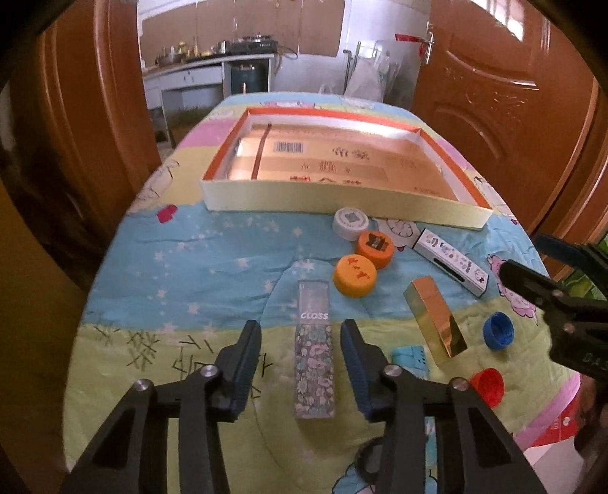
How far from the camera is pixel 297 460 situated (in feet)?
0.304

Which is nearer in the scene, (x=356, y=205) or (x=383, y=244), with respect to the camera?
(x=383, y=244)

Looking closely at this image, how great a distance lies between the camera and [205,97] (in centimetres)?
143.5

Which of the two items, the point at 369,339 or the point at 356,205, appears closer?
the point at 369,339

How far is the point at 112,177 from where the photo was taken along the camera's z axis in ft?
0.558

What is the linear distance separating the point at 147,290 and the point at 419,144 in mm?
429

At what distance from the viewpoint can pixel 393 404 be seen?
6.2cm

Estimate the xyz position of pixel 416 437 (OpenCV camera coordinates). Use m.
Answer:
(0.031, 0.047, 0.045)

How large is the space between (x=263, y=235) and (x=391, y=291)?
0.107 m

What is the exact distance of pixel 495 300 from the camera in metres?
0.159

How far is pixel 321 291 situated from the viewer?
0.138 m

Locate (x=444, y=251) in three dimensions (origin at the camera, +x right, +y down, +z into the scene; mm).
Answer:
(123, -12, 174)

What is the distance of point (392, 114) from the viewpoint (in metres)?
0.469

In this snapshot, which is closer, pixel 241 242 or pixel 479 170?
pixel 241 242

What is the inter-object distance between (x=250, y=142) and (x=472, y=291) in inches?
11.86

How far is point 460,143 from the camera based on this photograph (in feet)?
2.004

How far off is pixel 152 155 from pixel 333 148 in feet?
0.786

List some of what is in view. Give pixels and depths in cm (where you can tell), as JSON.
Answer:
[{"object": "white cap", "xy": [350, 223], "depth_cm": 18.3}, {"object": "kitchen counter", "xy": [209, 68]}, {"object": "cartoon-print cloth", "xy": [213, 266], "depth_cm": 16.1}, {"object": "blue cap", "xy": [498, 330], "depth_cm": 13.9}, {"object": "red cap", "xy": [487, 386]}, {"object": "white cartoon box", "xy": [452, 262], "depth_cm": 16.8}]
